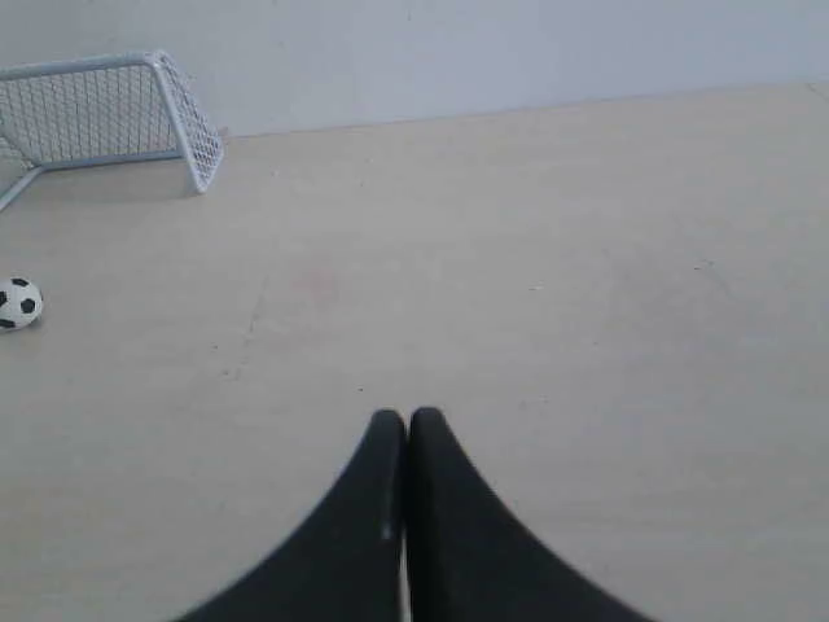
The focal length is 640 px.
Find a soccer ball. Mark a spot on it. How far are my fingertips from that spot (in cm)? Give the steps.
Where the fingertips would meet: at (409, 454), depth: about 12.0 cm
Soccer ball: at (21, 301), depth: about 42.9 cm
Ahead = object depth - fingertip depth = 42.9 - 12.0 = 30.9 cm
Right of the fingertips: about -26.0 cm
Down from the fingertips: about -2.1 cm
Straight-line distance = sqrt(ahead^2 + right^2 + down^2) = sqrt(30.9^2 + (-26.0)^2 + (-2.1)^2) = 40.4 cm
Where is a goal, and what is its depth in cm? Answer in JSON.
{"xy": [105, 109], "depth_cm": 63.2}
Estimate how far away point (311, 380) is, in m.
0.377
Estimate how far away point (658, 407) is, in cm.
33.4
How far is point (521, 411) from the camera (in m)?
0.342
